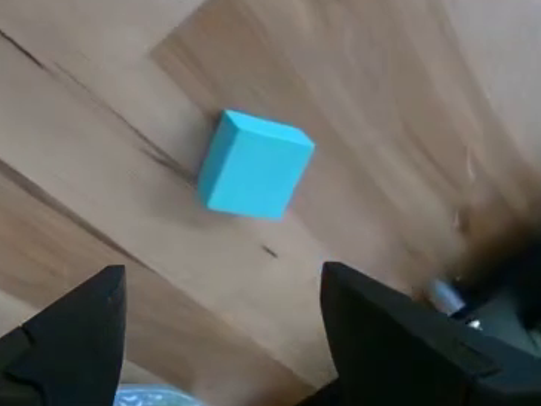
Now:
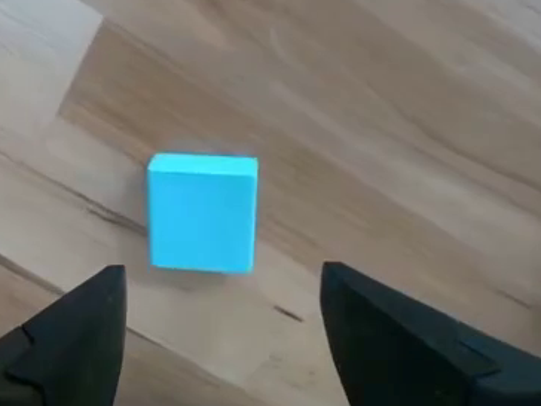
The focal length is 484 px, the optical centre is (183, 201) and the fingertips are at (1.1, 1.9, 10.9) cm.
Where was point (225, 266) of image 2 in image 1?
[257, 213]
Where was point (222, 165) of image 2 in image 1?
[287, 133]
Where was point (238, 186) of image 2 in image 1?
[296, 152]
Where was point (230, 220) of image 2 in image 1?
[277, 177]
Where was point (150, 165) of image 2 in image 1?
[233, 122]
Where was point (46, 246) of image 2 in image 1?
[84, 176]
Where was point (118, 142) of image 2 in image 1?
[194, 91]
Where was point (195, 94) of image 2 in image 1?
[274, 66]
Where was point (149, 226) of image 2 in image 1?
[217, 174]
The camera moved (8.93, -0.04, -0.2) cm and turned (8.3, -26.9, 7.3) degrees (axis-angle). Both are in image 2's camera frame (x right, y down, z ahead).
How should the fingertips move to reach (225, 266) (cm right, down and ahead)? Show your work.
Same point in image 1: (257, 213)
Lens distortion: small
Without the rotation = (257, 213) rotated by (-8.3, 26.9, -7.3) degrees = (539, 267)
Shift in x = 539 - 225 = 314 px
Pixels from centre = 539 - 183 = 356 px
Depth = (focal length · move right - pixels from centre · move ahead) / shift = (484 · 8.93 - 356 · (-0.2)) / 314 = (4322.12 - (-71.2)) / 314 = 4393.32 / 314 = 14.0 cm
Right of the camera = (x - centre x) · depth / focal length = (225 - 183) · 14.0 / 484 = 1.2 cm
Down from the camera = (y - centre y) · depth / focal length = (266 - 201) · 14.0 / 484 = 1.9 cm
From the fingertips = (right, down, depth) - fingertips = (1.2, 1.9, 14.0) - (1.1, 1.9, 10.9) = (0.1, 0.0, 3.1) cm
Between the fingers? no
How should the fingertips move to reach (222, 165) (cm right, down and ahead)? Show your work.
Same point in image 1: (287, 133)
Lens distortion: small
Without the rotation = (287, 133) rotated by (-8.3, 26.9, -7.3) degrees = (563, 164)
Shift in x = 563 - 222 = 341 px
Pixels from centre = 563 - 183 = 380 px
Depth = (focal length · move right - pixels from centre · move ahead) / shift = (484 · 8.93 - 380 · (-0.2)) / 341 = (4322.12 - (-76)) / 341 = 4398.12 / 341 = 12.9 cm
Right of the camera = (x - centre x) · depth / focal length = (222 - 183) · 12.9 / 484 = 1.0 cm
Down from the camera = (y - centre y) · depth / focal length = (165 - 201) · 12.9 / 484 = -1.0 cm
From the fingertips = (right, down, depth) - fingertips = (1.0, -1.0, 12.9) - (1.1, 1.9, 10.9) = (-0.1, -2.9, 2.0) cm
Between the fingers? no
